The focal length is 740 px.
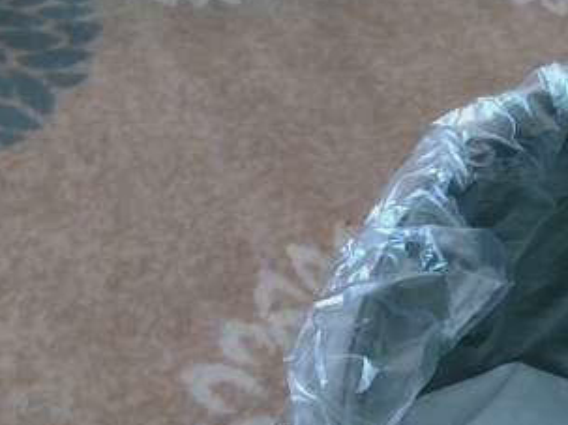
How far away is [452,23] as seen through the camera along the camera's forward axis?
81.1 centimetres

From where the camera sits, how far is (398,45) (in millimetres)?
771

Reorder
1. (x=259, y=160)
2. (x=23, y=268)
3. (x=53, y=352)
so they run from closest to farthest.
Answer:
1. (x=53, y=352)
2. (x=23, y=268)
3. (x=259, y=160)

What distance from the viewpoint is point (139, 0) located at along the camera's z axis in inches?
28.94

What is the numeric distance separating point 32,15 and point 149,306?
0.327m

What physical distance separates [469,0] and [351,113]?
0.254 m

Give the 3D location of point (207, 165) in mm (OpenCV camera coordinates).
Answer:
(-64, -38, 623)

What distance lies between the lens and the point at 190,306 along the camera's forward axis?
53.6 cm

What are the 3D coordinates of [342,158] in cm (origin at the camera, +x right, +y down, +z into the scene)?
(5.1, -4.7, 65.7)

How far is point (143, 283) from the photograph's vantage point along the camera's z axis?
1.777 feet

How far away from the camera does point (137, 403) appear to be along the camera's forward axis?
0.483 m

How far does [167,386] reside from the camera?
49.5 cm

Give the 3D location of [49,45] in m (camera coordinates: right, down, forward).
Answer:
(-0.210, -0.149, 0.675)

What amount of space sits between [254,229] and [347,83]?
0.676 ft

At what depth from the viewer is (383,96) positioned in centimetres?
71.8

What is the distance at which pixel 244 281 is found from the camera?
0.558 m

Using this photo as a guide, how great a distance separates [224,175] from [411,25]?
0.996ft

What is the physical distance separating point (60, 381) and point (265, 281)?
6.53 inches

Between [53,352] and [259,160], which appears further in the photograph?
[259,160]

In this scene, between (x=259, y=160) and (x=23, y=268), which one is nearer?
(x=23, y=268)

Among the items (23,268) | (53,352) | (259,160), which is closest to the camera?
(53,352)

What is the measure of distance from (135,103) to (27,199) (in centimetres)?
13.6
